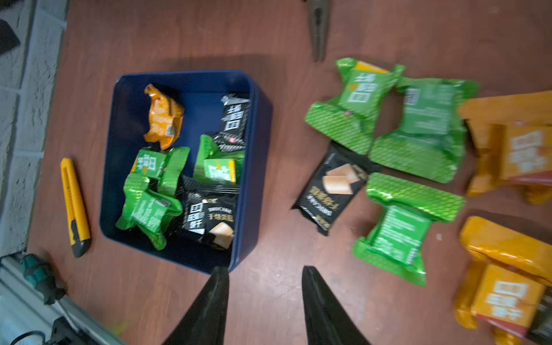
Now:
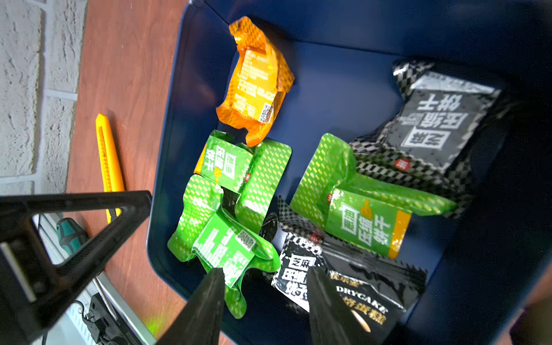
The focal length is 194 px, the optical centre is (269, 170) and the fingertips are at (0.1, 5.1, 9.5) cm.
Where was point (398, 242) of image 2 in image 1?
[233, 176]
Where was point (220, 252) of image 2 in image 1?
[147, 213]
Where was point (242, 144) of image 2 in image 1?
[160, 151]
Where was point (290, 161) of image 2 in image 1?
[189, 155]
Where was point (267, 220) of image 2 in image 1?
[178, 192]
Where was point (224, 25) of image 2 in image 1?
[143, 88]
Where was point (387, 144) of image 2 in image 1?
[222, 132]
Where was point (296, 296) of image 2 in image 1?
[195, 228]
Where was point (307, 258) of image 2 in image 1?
[199, 204]
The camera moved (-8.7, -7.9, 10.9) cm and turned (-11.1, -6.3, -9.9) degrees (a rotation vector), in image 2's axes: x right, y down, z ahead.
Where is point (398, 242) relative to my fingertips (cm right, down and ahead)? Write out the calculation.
Match in image 1: (233, 176)
Lens distortion: small
Corrected for the turn = (233, 176) rotated by (11.1, 6.3, 9.9) degrees = (257, 134)
Shift in x = 257 − 398 = -141 px
Pixels from centre = 257 − 269 = -12 px
Depth = (focal length × move right − pixels from centre × move ahead) ÷ shift = (194 × (-8.7) − (-12) × 10.9) ÷ (-141) = (-1687.8 − (-130.8)) ÷ (-141) = -1557 ÷ (-141) = 11.0 cm
Right of the camera ≈ 7.4 cm
Down from the camera ≈ 3.8 cm
From the fingertips = (right, down, depth) − fingertips = (7.4, 3.8, 11.0) − (0.1, 5.1, 9.5) = (7.3, -1.3, 1.5) cm
If I closed now, would that point be between the fingertips? no
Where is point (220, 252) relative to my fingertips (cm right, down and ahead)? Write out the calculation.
Match in image 1: (147, 213)
Lens distortion: small
Corrected for the turn = (147, 213) rotated by (11.1, 6.3, 9.9) degrees = (174, 155)
Shift in y = 155 − 252 = -97 px
Pixels from centre = 155 − 170 = -15 px
Depth = (focal length × move down − pixels from centre × move ahead) ÷ shift = (194 × (-7.9) − (-15) × 10.9) ÷ (-97) = (-1532.6 − (-163.5)) ÷ (-97) = -1369.1 ÷ (-97) = 14.1 cm
Right of the camera ≈ -3.5 cm
Down from the camera ≈ 5.5 cm
From the fingertips = (right, down, depth) − fingertips = (-3.5, 5.5, 14.1) − (0.1, 5.1, 9.5) = (-3.6, 0.4, 4.6) cm
If I closed now, would that point be between the fingertips? no
